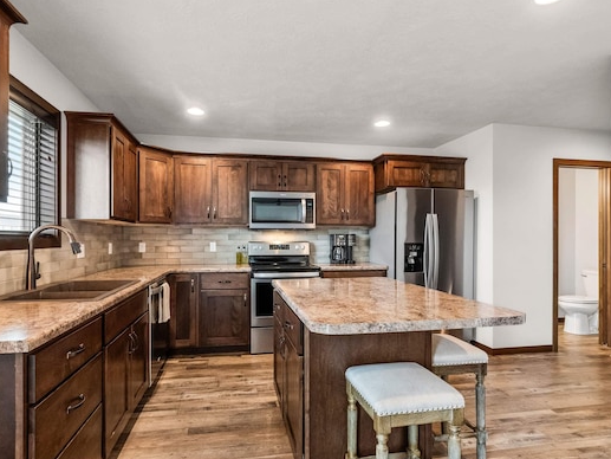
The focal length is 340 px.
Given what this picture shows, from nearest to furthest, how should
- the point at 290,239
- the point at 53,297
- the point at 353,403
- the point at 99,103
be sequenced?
the point at 353,403
the point at 53,297
the point at 99,103
the point at 290,239

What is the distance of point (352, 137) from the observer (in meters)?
4.26

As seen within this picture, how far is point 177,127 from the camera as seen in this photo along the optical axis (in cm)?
373

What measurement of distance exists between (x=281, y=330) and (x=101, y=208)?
1690 millimetres

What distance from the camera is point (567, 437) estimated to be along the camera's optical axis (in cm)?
225

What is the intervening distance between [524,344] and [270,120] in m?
3.65

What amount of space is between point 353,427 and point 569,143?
4.14 meters

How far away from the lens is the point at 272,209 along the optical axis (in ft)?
13.1

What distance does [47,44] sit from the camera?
2035mm

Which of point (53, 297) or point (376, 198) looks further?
point (376, 198)

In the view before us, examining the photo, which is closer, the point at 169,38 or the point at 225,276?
the point at 169,38

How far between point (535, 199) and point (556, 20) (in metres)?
2.35

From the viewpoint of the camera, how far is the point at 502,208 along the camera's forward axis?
12.3 ft

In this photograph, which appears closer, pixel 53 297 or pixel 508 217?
pixel 53 297

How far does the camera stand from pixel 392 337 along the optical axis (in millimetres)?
1610

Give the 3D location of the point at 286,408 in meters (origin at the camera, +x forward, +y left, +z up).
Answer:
(2.02, 0.12, -1.08)

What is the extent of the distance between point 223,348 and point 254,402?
1188mm

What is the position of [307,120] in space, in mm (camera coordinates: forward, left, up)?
(3552, -14, 1160)

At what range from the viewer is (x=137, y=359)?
2.27m

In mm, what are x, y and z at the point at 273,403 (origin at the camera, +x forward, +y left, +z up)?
(2544, 250, -1323)

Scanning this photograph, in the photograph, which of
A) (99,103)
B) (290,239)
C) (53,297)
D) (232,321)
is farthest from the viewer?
(290,239)

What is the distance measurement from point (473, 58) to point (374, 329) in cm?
204

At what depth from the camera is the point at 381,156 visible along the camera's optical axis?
4.14 m
